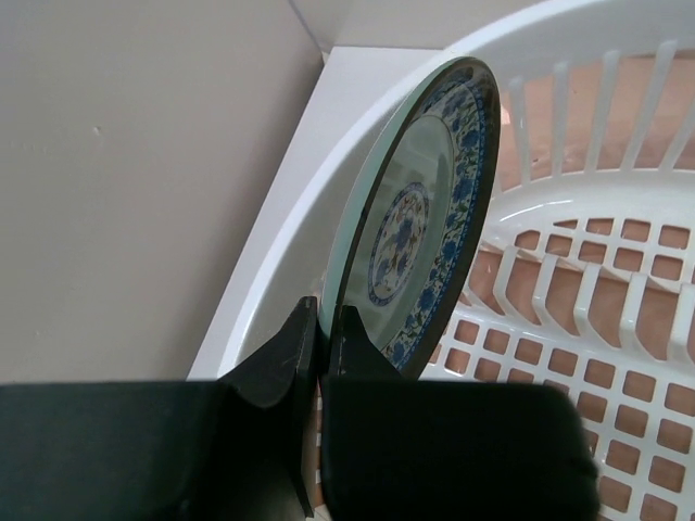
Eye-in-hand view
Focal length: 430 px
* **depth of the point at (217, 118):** 15.4 inches.
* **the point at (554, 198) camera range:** 12.1 inches.
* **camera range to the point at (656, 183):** 11.0 inches.
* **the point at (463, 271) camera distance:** 9.2 inches.
